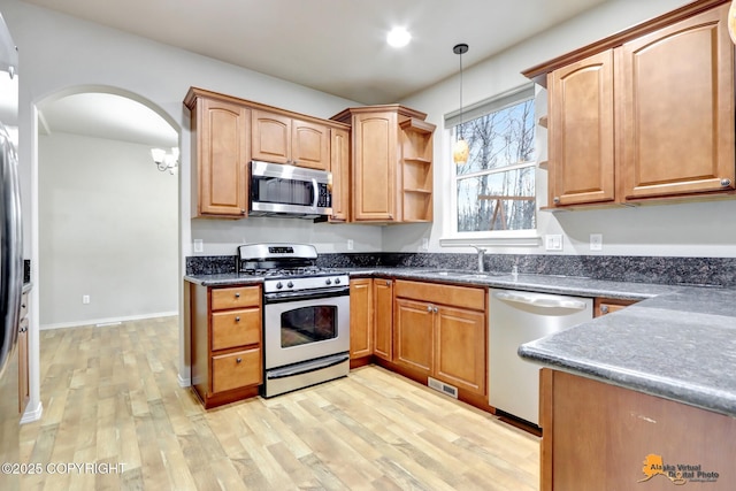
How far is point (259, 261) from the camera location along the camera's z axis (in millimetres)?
3240

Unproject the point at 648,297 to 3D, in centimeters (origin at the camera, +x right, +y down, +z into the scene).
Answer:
(129, 24, 165)

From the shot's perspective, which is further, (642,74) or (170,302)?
(170,302)

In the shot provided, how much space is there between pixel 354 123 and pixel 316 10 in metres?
1.11

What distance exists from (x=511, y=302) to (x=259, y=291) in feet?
5.72

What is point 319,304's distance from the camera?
9.61ft

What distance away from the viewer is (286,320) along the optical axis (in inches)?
109

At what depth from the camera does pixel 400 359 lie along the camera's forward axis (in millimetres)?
3025

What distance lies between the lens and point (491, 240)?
3.08 metres

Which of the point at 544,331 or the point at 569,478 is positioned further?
the point at 544,331

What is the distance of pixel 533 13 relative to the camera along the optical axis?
98.6 inches

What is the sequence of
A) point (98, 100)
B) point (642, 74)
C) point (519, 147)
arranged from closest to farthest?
1. point (642, 74)
2. point (519, 147)
3. point (98, 100)

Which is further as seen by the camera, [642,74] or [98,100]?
[98,100]

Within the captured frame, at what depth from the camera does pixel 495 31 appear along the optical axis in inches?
107

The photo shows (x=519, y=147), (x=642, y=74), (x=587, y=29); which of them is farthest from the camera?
(x=519, y=147)

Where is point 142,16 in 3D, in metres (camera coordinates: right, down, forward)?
(-1.58, -1.61, 2.51)

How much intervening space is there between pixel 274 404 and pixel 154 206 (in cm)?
424

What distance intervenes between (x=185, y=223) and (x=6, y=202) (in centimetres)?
218

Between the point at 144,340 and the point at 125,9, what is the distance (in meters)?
3.35

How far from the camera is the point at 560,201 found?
2.27m

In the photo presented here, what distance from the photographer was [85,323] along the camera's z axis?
4918 mm

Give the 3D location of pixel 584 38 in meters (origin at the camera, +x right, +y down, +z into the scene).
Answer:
(1.51, -1.45, 2.50)

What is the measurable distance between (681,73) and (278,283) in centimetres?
268
